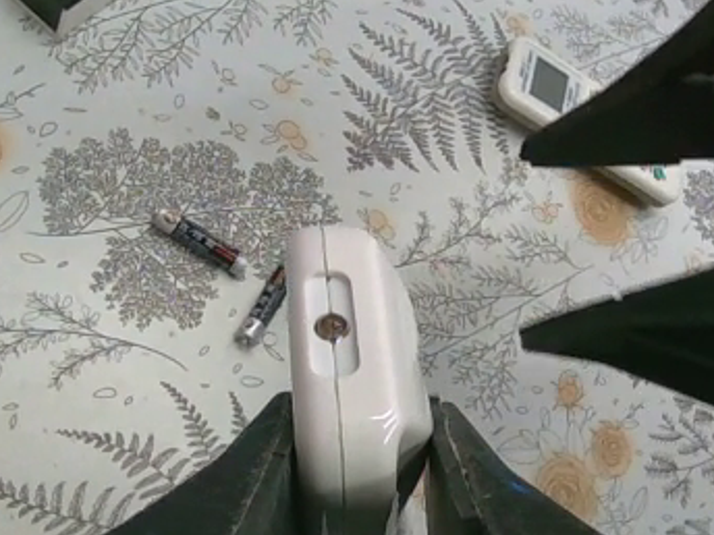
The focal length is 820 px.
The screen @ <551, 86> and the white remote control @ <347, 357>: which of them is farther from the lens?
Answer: the screen
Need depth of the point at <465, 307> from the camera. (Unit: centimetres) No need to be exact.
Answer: 40 centimetres
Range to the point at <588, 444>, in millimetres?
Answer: 410 millimetres
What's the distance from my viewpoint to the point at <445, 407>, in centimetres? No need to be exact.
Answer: 14 centimetres
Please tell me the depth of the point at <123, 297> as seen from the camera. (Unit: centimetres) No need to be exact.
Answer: 33 centimetres
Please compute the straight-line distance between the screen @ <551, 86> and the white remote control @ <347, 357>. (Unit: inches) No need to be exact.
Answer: 15 inches
